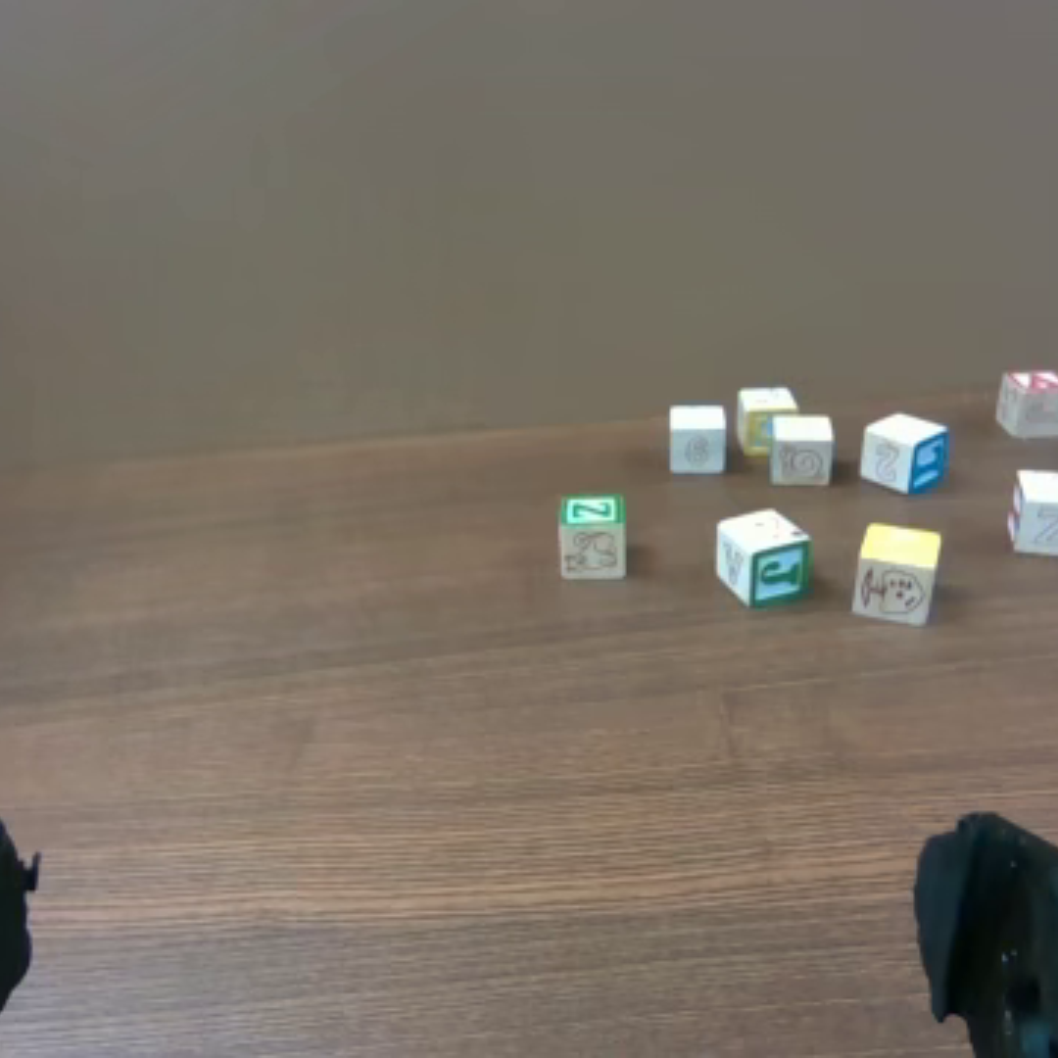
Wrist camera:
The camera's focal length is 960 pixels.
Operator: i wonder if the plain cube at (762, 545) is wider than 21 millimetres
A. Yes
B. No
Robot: A
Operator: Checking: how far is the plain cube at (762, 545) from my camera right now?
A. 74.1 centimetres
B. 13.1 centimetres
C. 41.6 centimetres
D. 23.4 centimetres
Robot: C
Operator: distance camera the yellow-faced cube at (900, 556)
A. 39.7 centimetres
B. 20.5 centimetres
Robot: A
